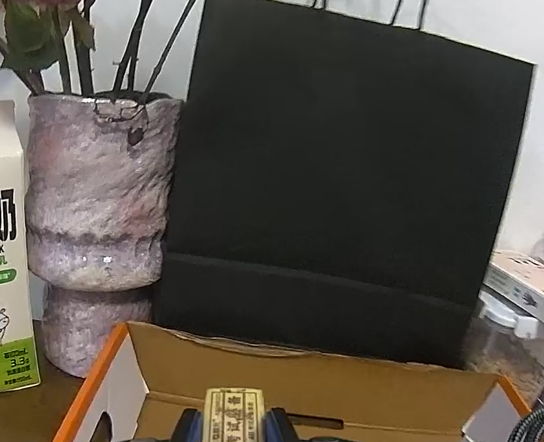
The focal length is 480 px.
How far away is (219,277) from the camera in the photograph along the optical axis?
1.201ft

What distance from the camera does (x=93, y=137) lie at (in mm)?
316

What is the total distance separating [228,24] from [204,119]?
0.07 meters

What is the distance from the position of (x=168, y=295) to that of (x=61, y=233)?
0.315ft

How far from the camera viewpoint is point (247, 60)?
332 millimetres

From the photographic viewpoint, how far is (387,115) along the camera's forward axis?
33.9 centimetres

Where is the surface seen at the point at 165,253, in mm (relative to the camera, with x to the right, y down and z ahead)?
(-81, 24, 362)

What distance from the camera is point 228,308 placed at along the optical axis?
37.1cm

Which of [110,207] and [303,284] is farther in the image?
[303,284]

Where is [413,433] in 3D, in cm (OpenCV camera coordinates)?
(12.9, 18.2, 38.2)

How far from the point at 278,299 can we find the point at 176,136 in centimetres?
14.7

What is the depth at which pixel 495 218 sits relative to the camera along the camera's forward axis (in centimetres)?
34.5

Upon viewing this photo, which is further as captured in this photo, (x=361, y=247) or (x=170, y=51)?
(x=170, y=51)

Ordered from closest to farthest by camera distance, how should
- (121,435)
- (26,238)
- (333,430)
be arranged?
(121,435) < (26,238) < (333,430)

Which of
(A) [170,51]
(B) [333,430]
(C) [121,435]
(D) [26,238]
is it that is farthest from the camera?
(A) [170,51]

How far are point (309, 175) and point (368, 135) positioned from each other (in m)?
0.05

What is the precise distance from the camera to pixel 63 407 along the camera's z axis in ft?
1.12

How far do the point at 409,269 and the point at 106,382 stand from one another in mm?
240

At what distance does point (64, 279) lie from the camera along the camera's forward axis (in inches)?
13.29

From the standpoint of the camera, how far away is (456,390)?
0.37 metres

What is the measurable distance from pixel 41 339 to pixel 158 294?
14.6cm

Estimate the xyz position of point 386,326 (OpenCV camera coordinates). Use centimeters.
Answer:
(9.3, 8.3, 37.4)
